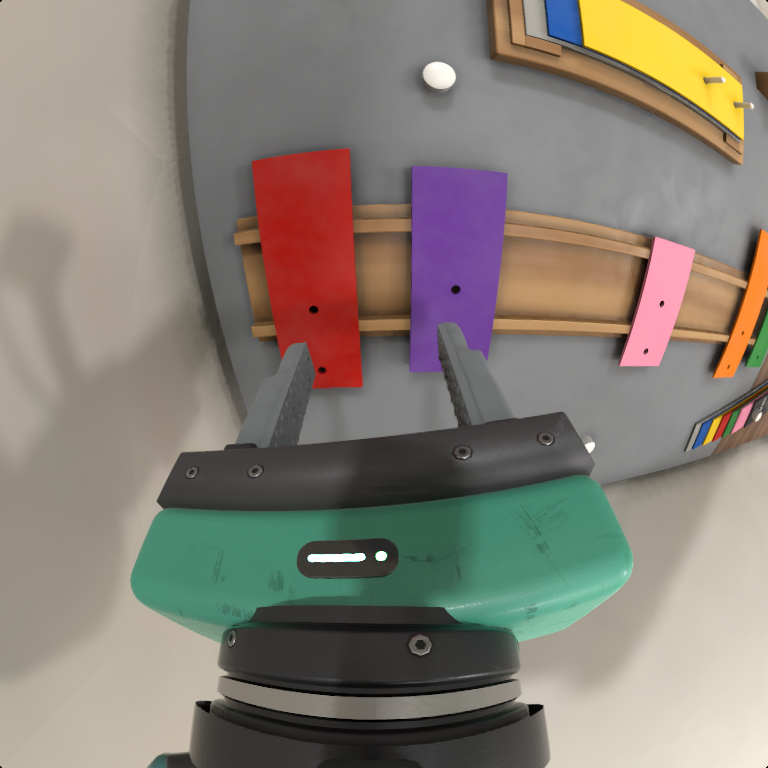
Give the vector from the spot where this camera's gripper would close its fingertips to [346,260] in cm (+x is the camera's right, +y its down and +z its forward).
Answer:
(-1.6, -5.4, 1.5)

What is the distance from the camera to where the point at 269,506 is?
0.07m

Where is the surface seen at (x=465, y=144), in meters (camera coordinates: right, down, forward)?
(0.048, -0.140, 0.151)

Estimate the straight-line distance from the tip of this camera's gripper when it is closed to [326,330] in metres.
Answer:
0.06

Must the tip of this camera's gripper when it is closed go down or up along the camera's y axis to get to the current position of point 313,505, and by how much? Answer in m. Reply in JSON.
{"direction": "down", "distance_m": 0.044}

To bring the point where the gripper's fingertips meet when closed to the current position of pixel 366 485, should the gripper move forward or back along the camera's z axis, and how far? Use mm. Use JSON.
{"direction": "back", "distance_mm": 96}

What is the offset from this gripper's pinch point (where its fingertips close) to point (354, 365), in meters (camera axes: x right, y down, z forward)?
(-0.015, 0.005, 0.057)

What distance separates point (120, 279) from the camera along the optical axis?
12.7 cm

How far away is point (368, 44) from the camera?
4.44 inches

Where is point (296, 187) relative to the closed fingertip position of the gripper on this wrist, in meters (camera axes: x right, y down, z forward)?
(-0.043, -0.090, -0.011)

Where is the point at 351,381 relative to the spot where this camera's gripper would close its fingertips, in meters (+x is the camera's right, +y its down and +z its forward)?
(-0.018, 0.016, 0.065)

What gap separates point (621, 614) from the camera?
8.52 inches

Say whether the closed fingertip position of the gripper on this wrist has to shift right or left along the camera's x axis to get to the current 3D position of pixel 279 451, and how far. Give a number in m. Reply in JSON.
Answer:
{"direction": "left", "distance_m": 0.022}

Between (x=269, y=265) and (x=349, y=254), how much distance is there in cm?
4.9

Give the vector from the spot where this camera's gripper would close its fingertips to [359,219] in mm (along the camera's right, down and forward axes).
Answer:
(-9, -76, 6)

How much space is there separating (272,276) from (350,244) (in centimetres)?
5.1

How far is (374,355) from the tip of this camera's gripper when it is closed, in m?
0.07

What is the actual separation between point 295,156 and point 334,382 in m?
0.15

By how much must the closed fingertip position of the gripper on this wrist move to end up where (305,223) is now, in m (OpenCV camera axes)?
(-0.039, -0.073, 0.001)

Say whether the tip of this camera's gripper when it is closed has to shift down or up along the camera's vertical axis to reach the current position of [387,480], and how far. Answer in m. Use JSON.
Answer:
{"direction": "down", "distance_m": 0.038}
